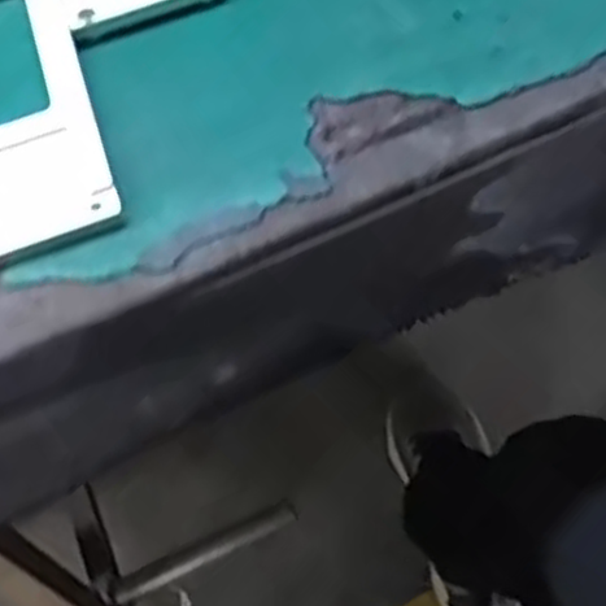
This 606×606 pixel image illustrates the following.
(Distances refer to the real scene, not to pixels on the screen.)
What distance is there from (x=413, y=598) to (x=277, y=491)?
0.179 meters

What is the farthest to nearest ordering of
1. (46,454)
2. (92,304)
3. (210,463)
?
(210,463) > (46,454) > (92,304)

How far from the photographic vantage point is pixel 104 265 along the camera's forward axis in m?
0.404

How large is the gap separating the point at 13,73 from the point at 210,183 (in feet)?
0.374

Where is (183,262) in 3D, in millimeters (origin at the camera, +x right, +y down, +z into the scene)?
(-51, -17, 407)

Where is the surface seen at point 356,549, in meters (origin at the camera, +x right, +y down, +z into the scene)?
(0.057, 0.267, 1.098)

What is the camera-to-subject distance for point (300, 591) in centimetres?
109.6

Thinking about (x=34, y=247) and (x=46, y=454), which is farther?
(x=46, y=454)

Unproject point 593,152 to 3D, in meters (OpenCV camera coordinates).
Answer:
(0.137, -0.071, 0.454)

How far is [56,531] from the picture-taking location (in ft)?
3.090

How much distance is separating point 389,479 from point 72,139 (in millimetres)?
750

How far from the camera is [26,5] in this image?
0.458 meters

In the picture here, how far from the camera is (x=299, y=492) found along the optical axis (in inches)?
42.84

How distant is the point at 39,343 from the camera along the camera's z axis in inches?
15.64

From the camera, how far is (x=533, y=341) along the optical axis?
4.000 feet

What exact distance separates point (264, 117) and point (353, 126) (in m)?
0.045

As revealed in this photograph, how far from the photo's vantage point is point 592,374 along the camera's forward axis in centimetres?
121.9

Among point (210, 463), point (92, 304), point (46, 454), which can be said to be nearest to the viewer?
point (92, 304)

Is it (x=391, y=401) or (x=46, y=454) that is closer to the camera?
(x=46, y=454)

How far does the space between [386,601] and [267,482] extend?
0.183 m

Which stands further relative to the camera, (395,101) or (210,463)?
(210,463)

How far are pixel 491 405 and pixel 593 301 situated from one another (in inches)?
7.34

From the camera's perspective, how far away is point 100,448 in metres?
0.528
